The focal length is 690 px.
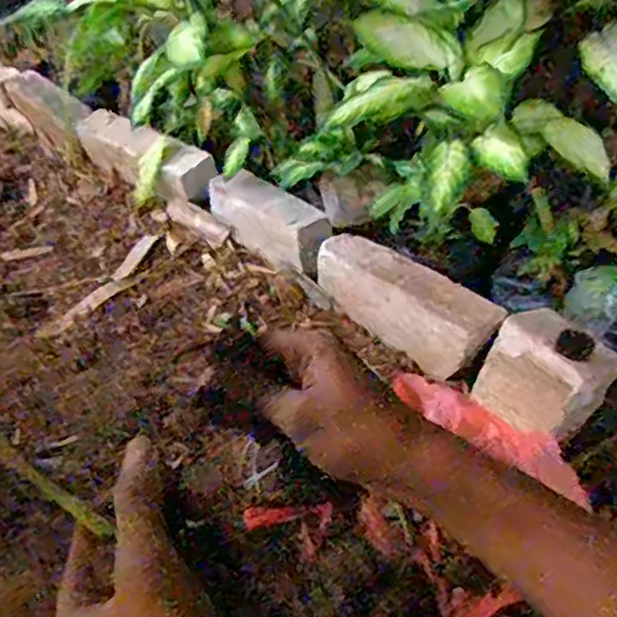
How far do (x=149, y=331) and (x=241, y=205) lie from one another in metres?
0.27

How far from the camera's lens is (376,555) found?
1.200 ft

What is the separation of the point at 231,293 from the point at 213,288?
4.3 cm

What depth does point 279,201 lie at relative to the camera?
3.859ft

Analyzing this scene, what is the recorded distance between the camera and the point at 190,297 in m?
1.20

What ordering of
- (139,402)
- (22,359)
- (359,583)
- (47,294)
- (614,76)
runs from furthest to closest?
(47,294) → (22,359) → (139,402) → (614,76) → (359,583)

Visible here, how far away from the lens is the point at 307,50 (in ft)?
3.82

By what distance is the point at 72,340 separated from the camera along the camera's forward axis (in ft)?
3.81

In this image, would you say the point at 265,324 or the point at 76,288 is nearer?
the point at 265,324

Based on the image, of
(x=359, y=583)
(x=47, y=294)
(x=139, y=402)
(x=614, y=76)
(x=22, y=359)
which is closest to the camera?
(x=359, y=583)

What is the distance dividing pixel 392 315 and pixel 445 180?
23.8 cm

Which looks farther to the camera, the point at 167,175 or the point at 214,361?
the point at 167,175

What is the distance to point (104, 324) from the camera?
3.877ft

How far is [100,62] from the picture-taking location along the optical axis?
4.632ft

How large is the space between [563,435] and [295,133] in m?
0.71

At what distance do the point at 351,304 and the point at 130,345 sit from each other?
14.70 inches

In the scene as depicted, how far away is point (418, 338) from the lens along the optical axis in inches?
40.08

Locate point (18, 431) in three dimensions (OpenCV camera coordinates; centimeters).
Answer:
(-41.8, 17.7, 99.7)

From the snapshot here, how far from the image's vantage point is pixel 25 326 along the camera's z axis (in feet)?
3.89

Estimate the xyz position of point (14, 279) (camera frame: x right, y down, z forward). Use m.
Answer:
(-0.549, -0.054, 1.292)

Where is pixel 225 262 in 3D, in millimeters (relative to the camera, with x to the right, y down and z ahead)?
(-148, -81, 1228)

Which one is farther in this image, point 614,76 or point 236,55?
point 236,55

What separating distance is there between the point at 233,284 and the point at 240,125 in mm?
267
